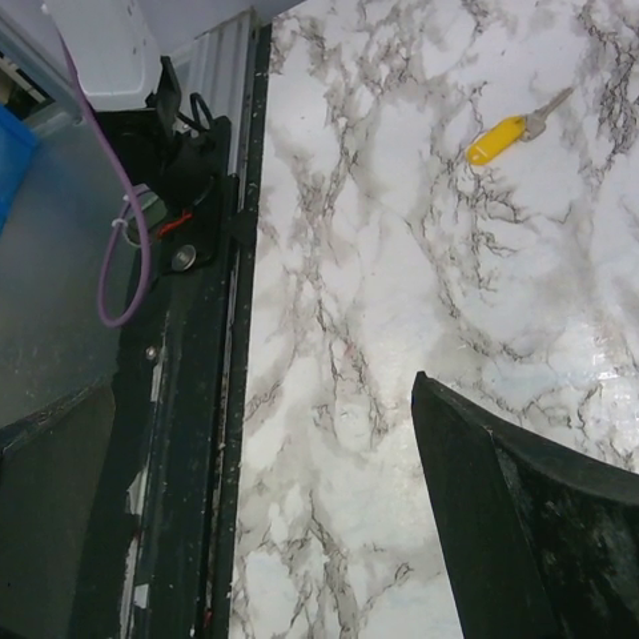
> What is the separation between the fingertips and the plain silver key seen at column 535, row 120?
approx 361mm
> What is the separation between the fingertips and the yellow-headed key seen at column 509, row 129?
approx 353mm
